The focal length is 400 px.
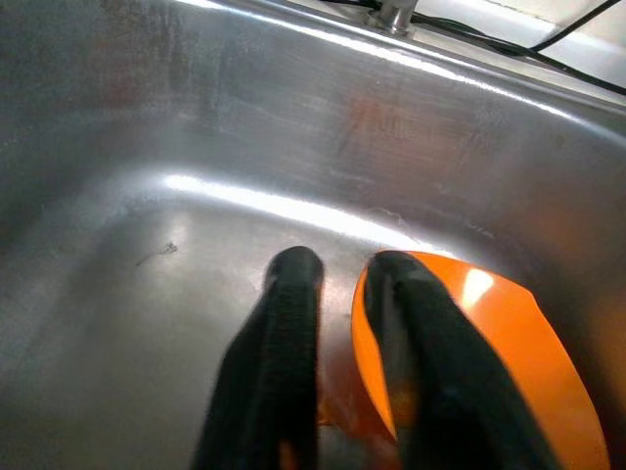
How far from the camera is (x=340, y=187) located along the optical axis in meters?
0.373

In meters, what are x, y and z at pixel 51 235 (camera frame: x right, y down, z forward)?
(-0.188, 0.001, 0.275)

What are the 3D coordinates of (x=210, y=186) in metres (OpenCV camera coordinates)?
(-0.094, -0.044, 0.355)

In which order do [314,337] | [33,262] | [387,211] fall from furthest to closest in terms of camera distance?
[387,211] → [33,262] → [314,337]

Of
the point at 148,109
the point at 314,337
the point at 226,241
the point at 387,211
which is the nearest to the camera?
the point at 314,337

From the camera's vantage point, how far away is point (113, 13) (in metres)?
0.256

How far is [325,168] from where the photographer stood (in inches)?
14.22

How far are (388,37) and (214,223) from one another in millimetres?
214

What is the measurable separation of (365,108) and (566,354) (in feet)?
0.847

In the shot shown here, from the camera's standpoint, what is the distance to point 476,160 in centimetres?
34.5

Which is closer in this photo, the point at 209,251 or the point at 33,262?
the point at 33,262

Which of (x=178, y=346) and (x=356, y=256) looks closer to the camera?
(x=178, y=346)

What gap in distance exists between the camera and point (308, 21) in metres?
0.289

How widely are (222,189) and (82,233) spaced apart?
0.392 feet

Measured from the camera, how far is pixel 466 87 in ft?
1.026

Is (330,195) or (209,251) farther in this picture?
(330,195)

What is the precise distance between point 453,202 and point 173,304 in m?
0.269

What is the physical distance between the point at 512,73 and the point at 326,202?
7.80 inches

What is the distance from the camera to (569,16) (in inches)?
14.67

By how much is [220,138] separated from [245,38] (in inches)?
3.35

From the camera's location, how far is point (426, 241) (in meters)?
0.383

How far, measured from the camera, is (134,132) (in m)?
0.310

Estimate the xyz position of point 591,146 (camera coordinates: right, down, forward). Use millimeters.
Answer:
(223, -70, 306)
